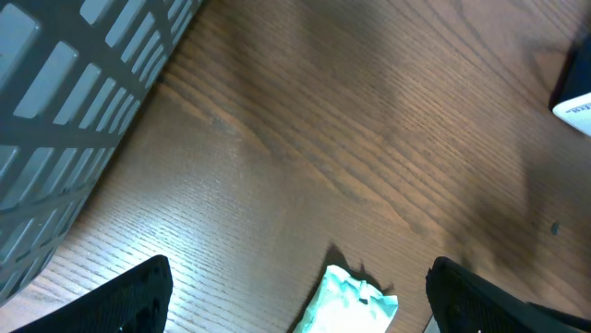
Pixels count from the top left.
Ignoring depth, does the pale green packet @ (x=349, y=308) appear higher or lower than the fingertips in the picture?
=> In the picture, the pale green packet @ (x=349, y=308) appears lower than the fingertips.
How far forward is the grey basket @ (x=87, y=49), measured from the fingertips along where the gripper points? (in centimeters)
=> It's 4.3 cm.
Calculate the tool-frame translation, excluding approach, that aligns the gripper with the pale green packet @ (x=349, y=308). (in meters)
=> To line the gripper up with the pale green packet @ (x=349, y=308) in its own frame, it should move 0.047 m to the right and 0.157 m down.
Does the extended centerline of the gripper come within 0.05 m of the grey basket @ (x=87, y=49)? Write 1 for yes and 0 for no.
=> 0
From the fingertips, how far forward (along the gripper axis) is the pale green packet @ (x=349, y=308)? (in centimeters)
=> Around 11.3 cm to go.
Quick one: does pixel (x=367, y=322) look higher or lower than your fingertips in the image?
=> Pixel (x=367, y=322) is lower in the image.
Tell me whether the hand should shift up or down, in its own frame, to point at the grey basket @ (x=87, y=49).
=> To aim directly at the grey basket @ (x=87, y=49), the end effector must shift, in its own frame, up.
